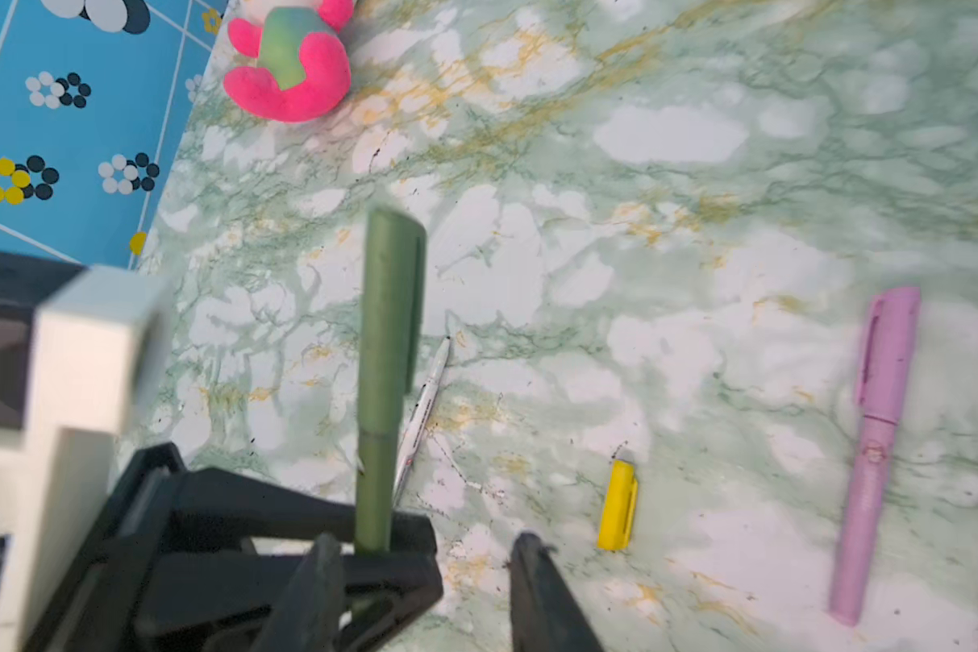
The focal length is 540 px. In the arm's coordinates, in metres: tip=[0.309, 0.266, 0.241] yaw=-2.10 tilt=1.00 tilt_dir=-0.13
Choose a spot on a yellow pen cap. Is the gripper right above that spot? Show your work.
Yellow pen cap: pixel (618, 505)
Spot straight below the gripper: (416, 562)
Gap right in the image ≈ -0.012 m (measured parallel to the ground, though from here the point appears right of the landing spot)
Gap up in the image ≈ 0.010 m
Image right, in the arm's axes = (cos(yaw), sin(yaw)) = (cos(-2.10), sin(-2.10)) = (-0.505, -0.863)
Image up, in the arm's axes = (-sin(yaw), cos(yaw)) = (0.863, -0.505)
Move = gap right × image right + gap up × image up = -0.012 × (-0.505, -0.863) + 0.010 × (0.863, -0.505) = (0.015, 0.005) m
New position = tip + move = (0.309, 0.266) + (0.015, 0.005) = (0.324, 0.271) m
Length of the move = √(0.015² + 0.005²) = 0.016 m
Lined up (within 0.02 m)? 0.016 < 0.02, so yes
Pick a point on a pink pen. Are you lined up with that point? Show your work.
Pink pen: pixel (872, 455)
Spot straight below the gripper: (416, 562)
Gap right in the image ≈ 0.095 m
Gap up in the image ≈ 0.026 m
Image right, in the arm's axes = (cos(yaw), sin(yaw)) = (cos(-2.10), sin(-2.10)) = (-0.505, -0.863)
Image up, in the arm's axes = (-sin(yaw), cos(yaw)) = (0.863, -0.505)
Move = gap right × image right + gap up × image up = 0.095 × (-0.505, -0.863) + 0.026 × (0.863, -0.505) = (-0.026, -0.095) m
New position = tip + move = (0.309, 0.266) + (-0.026, -0.095) = (0.283, 0.171) m
Length of the move = √((-0.026)² + (-0.095)²) = 0.098 m
Lined up (within 0.02 m)? 0.098 ≥ 0.02, so no
